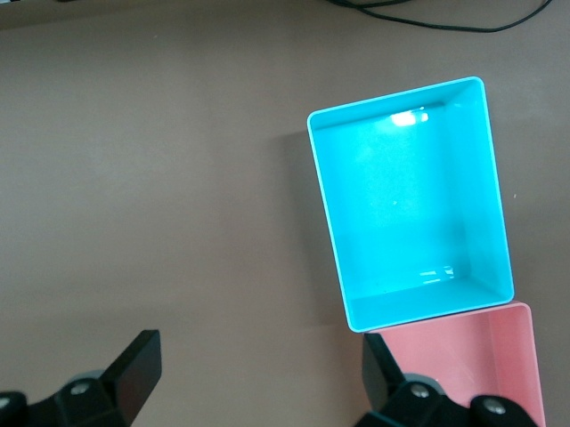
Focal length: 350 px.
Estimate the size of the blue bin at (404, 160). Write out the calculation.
Actual size ~ 32.2 cm
Edge pixels: (393, 94), (437, 316)
Apparent size = sqrt((437 - 393)**2 + (316 - 94)**2) = 226 px
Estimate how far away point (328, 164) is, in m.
0.57
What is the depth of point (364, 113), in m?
0.53
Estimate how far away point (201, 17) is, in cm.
55.6
